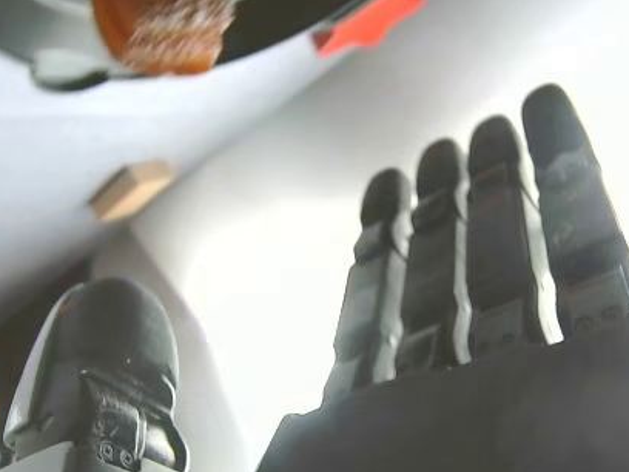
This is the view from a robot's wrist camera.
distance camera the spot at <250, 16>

21.4 centimeters

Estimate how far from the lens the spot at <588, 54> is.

26.6 centimeters

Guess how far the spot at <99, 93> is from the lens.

24.5 centimeters

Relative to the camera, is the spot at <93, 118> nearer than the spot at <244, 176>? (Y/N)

Y

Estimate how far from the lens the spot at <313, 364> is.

41.0 centimeters

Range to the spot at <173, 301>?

46.3 centimeters

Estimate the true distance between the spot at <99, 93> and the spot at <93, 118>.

2.3 centimeters

